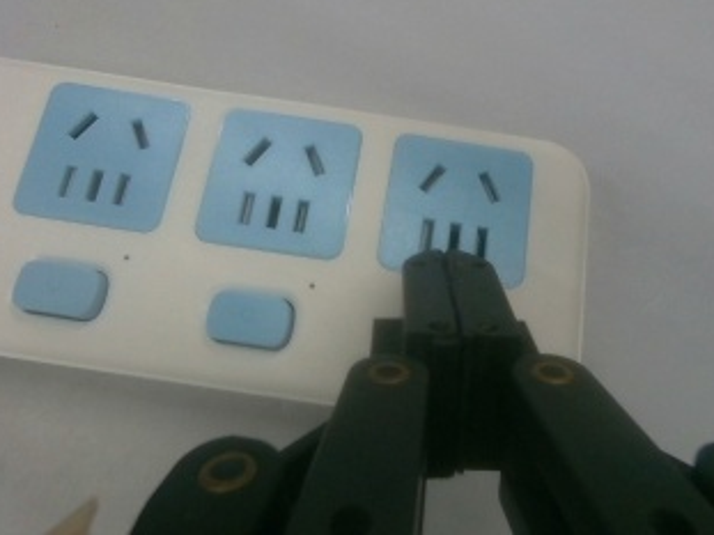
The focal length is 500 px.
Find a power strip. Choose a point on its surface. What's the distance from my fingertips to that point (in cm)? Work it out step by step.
Where the fingertips would meet: pixel (437, 297), depth ≈ 11.2 cm
Power strip: pixel (168, 230), depth ≈ 11.2 cm
Forward = object depth - fingertip depth = 11.2 - 11.2 = 0.0 cm
Right of the fingertips ≈ -6.0 cm
Down from the fingertips ≈ -1.5 cm
Total distance = √(forward² + right² + down²) = √(0.0² + (-6.0)² + (-1.5)²) = 6.2 cm
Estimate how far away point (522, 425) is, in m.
0.069
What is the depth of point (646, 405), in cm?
14.0
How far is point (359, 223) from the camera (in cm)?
11.4
